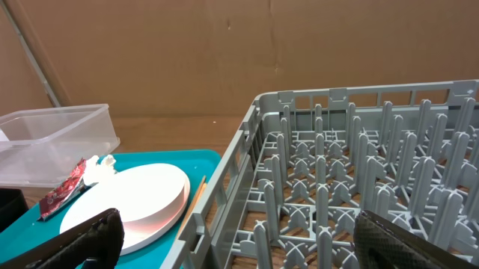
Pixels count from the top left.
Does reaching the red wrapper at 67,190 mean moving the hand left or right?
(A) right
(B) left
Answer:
(B)
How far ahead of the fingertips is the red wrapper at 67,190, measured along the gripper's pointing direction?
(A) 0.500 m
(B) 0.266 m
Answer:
(B)
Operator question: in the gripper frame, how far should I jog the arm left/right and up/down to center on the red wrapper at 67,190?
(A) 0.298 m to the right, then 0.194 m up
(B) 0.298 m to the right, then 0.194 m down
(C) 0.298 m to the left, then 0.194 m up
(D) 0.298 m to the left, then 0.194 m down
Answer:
(D)
